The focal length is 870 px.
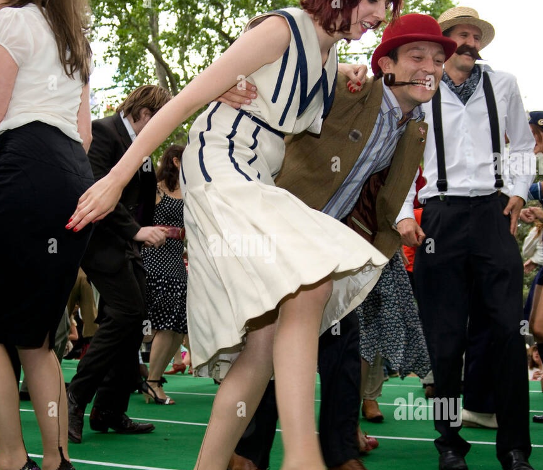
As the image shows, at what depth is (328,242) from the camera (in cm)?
247

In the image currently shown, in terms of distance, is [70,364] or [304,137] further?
[70,364]

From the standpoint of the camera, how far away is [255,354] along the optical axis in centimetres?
268

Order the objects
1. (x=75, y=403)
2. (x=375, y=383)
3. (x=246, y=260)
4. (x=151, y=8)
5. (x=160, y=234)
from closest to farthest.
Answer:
(x=246, y=260)
(x=160, y=234)
(x=75, y=403)
(x=375, y=383)
(x=151, y=8)

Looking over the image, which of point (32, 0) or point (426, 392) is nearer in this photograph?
point (32, 0)

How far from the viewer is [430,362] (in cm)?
549

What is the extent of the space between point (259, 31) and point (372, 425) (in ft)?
15.1

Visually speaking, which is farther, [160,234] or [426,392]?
[426,392]

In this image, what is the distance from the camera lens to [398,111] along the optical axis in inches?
138

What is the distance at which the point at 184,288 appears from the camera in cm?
820

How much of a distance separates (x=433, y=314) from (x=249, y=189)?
2.36m

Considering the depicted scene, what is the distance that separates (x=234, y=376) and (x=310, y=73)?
0.99 metres

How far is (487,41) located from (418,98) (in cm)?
207

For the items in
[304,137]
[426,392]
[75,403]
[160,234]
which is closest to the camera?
[304,137]

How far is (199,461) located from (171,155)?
5.28 m

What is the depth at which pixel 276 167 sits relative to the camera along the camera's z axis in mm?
2907

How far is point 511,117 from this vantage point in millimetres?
4920

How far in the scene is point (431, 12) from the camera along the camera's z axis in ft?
119

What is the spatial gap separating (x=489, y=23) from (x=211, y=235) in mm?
3190

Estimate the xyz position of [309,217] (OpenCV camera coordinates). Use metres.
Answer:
(0.11, -0.05, 2.55)

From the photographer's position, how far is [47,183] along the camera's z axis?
3.16 metres

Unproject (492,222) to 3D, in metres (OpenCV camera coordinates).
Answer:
(1.16, -0.06, 4.62)

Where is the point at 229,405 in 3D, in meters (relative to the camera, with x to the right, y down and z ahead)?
(-0.13, 0.53, 2.67)
